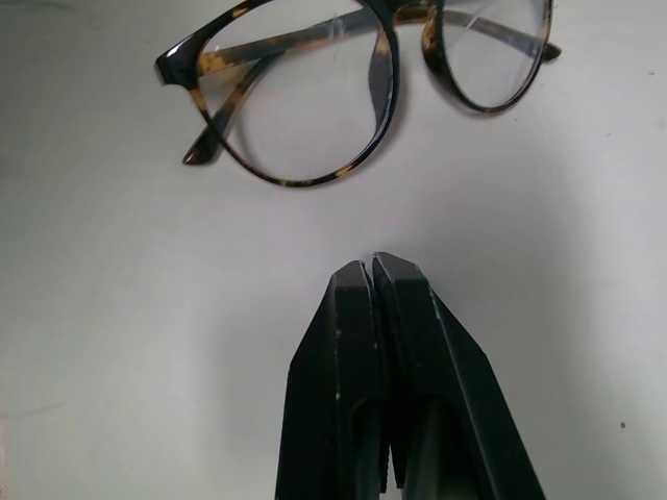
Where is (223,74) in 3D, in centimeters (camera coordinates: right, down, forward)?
(-3.0, -5.0, 11.8)

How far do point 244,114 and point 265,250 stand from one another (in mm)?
40

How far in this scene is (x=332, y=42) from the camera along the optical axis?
12.4 cm

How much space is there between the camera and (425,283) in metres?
0.07

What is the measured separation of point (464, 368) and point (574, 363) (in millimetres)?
78

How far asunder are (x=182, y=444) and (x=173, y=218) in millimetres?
59

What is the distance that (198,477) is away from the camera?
0.10m

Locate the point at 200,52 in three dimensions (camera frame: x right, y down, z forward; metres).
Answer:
(-0.037, -0.056, 0.116)

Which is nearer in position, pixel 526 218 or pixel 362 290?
pixel 362 290

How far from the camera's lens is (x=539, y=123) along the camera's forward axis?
131 mm

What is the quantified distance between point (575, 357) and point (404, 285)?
78mm

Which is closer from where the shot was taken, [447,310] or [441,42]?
[447,310]

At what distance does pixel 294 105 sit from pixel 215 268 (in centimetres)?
5.2

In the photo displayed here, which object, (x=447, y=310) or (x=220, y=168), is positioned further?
(x=220, y=168)

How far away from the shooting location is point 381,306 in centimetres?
7.8

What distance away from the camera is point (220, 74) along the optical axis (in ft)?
0.39

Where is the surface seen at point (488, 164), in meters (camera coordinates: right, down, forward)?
(0.048, -0.026, 0.125)

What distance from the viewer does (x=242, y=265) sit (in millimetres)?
112

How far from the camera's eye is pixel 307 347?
6.8 centimetres

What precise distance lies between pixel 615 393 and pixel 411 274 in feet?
0.29

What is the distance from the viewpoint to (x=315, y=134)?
0.391ft
